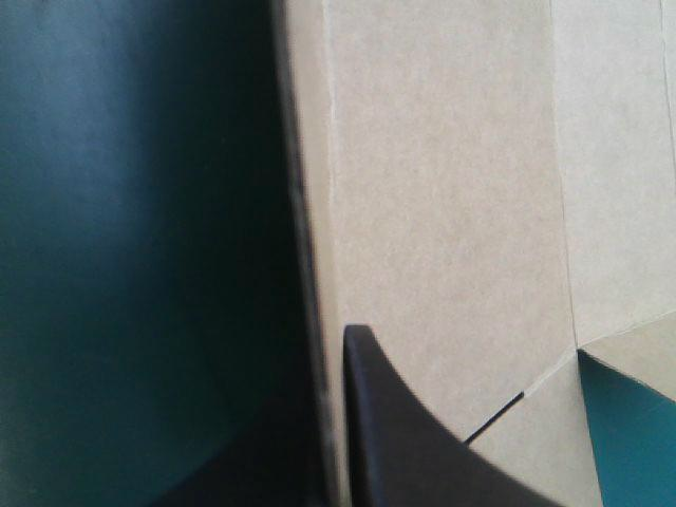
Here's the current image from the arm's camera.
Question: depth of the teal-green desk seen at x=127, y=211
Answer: Looks like 215mm.

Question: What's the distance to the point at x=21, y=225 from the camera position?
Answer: Roughly 201mm.

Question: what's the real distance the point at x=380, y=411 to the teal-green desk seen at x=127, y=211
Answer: Close to 166mm.

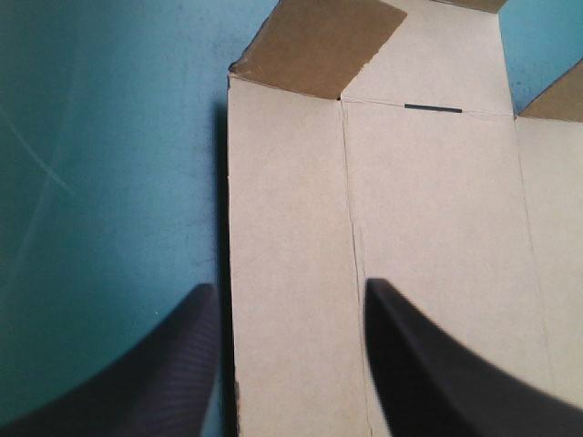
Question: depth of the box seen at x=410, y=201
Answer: Looks like 372mm.

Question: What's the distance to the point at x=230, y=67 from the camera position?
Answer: Roughly 323mm.

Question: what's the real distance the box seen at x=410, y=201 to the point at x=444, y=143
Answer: Close to 69mm.

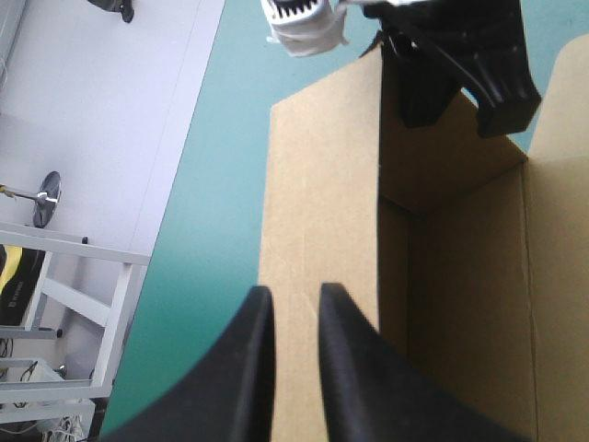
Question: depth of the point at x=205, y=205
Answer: Looks like 644mm.

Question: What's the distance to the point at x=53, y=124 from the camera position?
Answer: Roughly 3946mm.

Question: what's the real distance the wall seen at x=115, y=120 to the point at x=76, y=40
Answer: Close to 1475mm.

